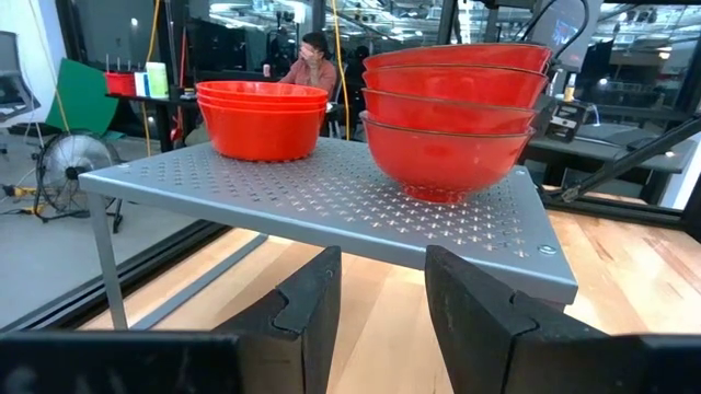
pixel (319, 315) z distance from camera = 7 centimeters
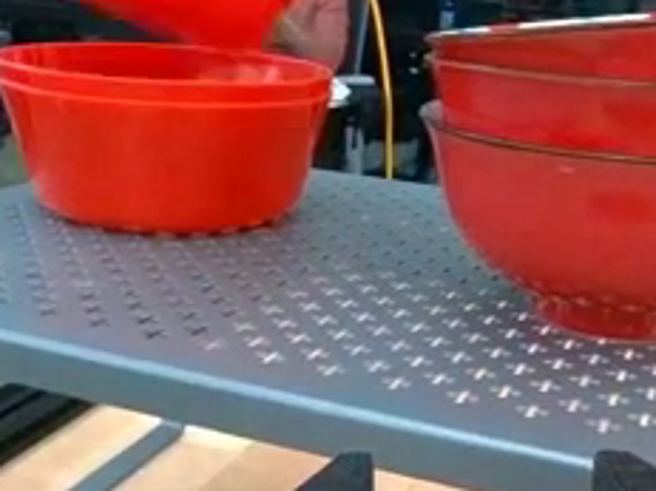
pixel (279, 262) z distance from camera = 31 centimeters
